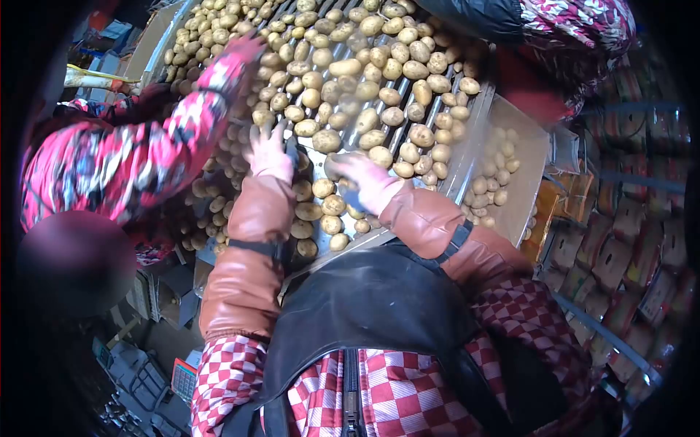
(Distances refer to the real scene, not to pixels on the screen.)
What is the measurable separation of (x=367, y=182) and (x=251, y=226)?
200 millimetres

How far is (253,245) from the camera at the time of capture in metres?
0.325

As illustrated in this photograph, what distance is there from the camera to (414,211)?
0.336 metres

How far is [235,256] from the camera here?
0.292 meters

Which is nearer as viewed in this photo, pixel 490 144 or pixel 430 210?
pixel 430 210

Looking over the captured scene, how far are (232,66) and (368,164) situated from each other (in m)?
0.335

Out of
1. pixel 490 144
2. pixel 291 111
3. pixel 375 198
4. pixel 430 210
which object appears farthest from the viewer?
pixel 490 144

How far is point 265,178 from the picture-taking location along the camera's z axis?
337 millimetres

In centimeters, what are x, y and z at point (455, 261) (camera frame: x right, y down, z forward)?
(13.9, 6.7, 32.2)

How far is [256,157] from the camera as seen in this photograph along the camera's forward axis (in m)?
0.382

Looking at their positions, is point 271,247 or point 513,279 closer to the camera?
point 513,279

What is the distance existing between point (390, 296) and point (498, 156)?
0.658 metres

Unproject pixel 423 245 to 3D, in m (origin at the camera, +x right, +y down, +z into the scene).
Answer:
(0.091, 0.043, 0.342)

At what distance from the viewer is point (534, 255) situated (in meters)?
0.725

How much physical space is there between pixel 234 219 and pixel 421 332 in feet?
1.045

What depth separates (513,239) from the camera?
0.572m

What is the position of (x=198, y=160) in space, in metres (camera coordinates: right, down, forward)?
(-0.263, -0.092, 0.273)

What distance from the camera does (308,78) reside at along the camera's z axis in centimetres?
41.4

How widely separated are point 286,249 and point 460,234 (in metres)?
0.296

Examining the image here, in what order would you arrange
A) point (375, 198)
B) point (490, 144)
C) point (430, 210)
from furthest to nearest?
point (490, 144) > point (375, 198) > point (430, 210)

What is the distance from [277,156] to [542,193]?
4.491ft

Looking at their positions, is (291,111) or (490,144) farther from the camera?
(490,144)

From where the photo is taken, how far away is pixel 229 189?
482mm
